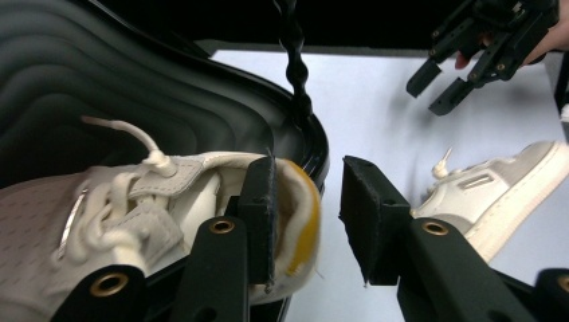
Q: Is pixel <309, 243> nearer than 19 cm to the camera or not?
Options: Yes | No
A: Yes
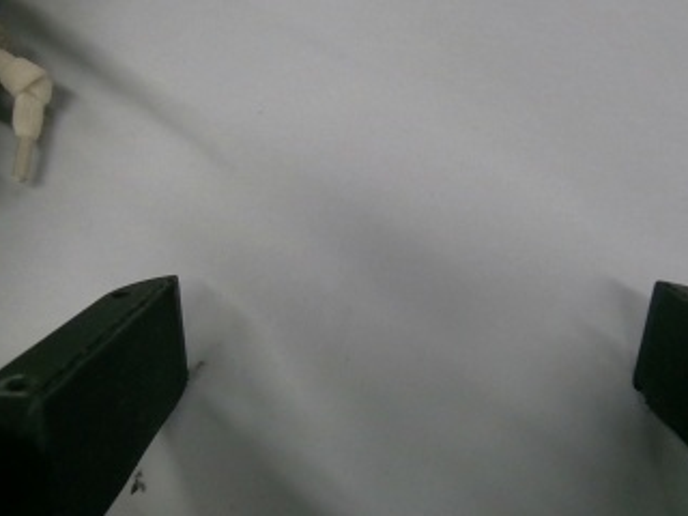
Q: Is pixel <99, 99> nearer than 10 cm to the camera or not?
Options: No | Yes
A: No
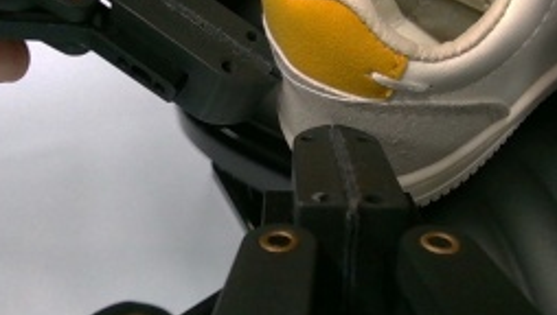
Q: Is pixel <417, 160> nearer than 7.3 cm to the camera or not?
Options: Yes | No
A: No
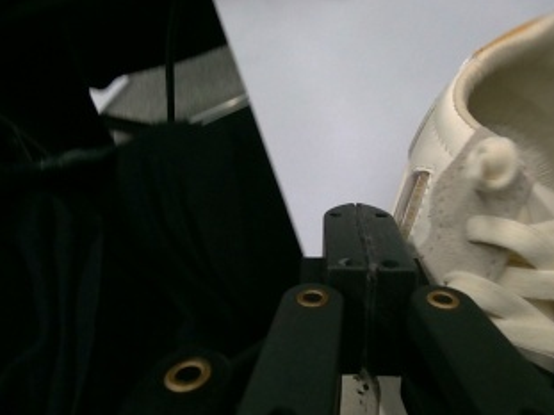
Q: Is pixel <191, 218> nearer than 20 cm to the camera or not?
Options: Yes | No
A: No
